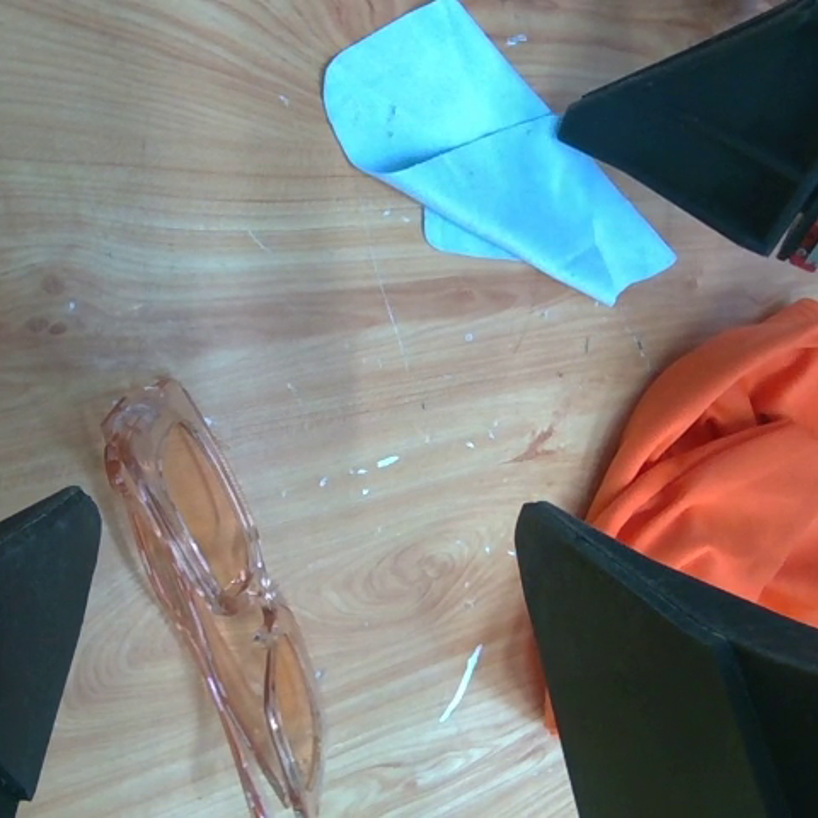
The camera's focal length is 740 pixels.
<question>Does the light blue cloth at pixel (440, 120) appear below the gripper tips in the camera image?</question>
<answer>No.</answer>
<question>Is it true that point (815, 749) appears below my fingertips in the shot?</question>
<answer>Yes.</answer>
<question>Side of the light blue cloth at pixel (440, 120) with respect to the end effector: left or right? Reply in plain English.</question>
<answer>From the hand's current position, the light blue cloth is to the right.</answer>
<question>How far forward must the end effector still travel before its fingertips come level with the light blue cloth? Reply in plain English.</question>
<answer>In the gripper's forward direction, the gap from the tips to the light blue cloth measures 147 millimeters.</answer>
